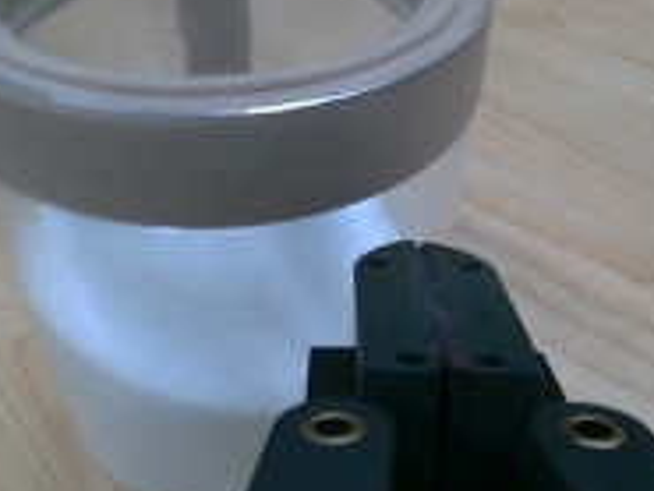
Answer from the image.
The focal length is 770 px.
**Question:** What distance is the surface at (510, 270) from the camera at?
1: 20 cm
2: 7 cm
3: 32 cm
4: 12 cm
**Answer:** 1

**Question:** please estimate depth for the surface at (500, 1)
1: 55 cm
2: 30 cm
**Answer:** 2

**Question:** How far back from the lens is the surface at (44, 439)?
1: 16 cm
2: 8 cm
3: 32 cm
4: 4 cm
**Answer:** 1

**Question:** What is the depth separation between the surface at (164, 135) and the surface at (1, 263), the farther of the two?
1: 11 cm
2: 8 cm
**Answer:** 1

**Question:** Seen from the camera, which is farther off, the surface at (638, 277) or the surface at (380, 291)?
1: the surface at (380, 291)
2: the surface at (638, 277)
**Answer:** 2

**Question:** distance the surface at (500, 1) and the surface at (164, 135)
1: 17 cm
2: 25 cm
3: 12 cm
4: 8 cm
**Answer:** 2

